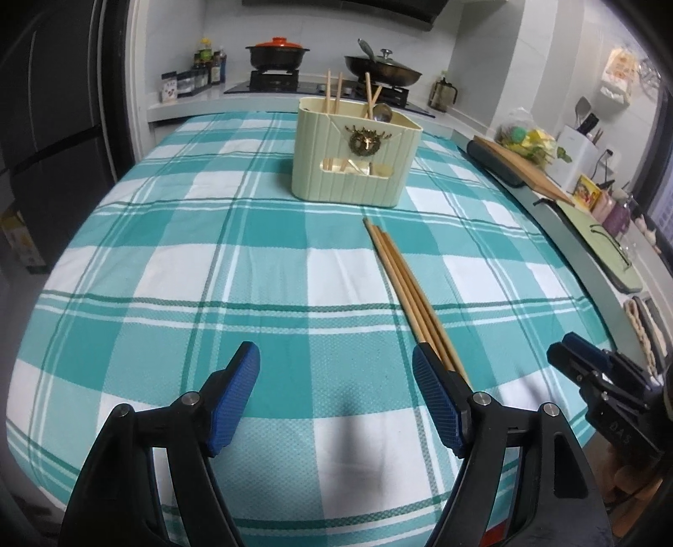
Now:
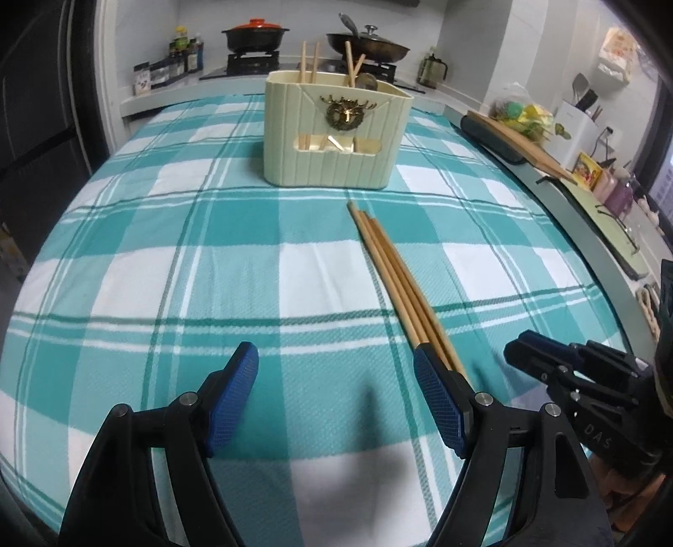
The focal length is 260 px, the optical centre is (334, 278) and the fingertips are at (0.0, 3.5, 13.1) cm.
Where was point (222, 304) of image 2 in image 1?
[259, 293]
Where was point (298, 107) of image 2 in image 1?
[326, 135]
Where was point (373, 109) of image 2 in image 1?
[388, 139]
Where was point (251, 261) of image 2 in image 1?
[283, 260]
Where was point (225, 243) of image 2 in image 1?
[260, 244]
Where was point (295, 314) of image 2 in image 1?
[321, 304]
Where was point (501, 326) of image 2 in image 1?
[490, 325]
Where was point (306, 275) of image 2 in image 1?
[330, 274]
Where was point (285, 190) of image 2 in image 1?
[310, 204]
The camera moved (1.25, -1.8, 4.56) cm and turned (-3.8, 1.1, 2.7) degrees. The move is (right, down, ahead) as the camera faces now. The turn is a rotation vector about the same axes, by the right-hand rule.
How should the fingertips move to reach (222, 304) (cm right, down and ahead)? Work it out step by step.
Same point in image 1: (259, 293)
Lens distortion: too large to triangulate
Estimated depth: about 18.0 cm
Right of the camera: about -8.3 cm
Down from the camera: about 1.9 cm
From the fingertips = (right, down, depth) - fingertips = (-8.3, 1.9, 18.0) - (0.0, 3.5, 13.1) = (-8.3, -1.6, 4.9) cm
Is that point where the fingertips would close? no
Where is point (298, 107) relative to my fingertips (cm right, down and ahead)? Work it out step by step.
Same point in image 1: (326, 135)
Lens distortion: too large to triangulate
Estimated depth: about 21.2 cm
Right of the camera: about -3.5 cm
Down from the camera: about -16.6 cm
From the fingertips = (right, down, depth) - fingertips = (-3.5, -16.6, 21.2) - (0.0, 3.5, 13.1) = (-3.5, -20.1, 8.1) cm
Is that point where the fingertips would close? no
